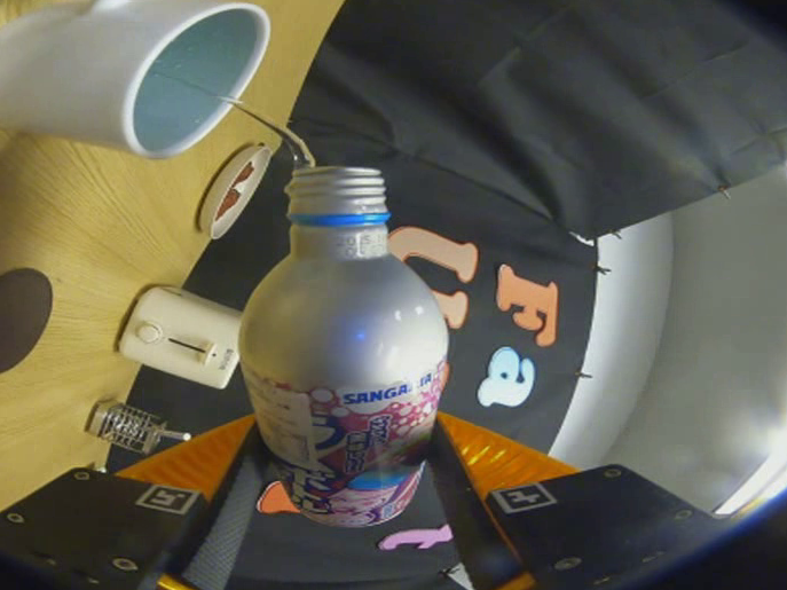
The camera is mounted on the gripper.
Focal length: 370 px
- What's the grasp width for the bottle?
a. 3.0 cm
b. 2.2 cm
c. 4.3 cm
d. 6.0 cm
- d. 6.0 cm
